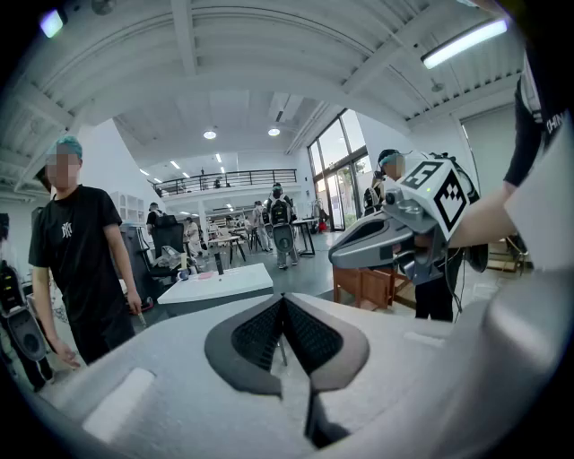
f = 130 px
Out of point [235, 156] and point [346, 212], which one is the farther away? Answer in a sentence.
Point [235, 156] is further.
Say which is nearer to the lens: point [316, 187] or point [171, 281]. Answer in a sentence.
Point [171, 281] is in front.
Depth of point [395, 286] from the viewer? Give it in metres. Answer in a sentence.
It's about 1.31 m away.
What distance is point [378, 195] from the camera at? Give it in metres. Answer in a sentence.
The camera is 2.46 m from point [378, 195].
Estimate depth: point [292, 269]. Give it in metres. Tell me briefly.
Looks like 2.28 m.
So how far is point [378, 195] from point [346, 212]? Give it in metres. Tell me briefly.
About 2.55 m.
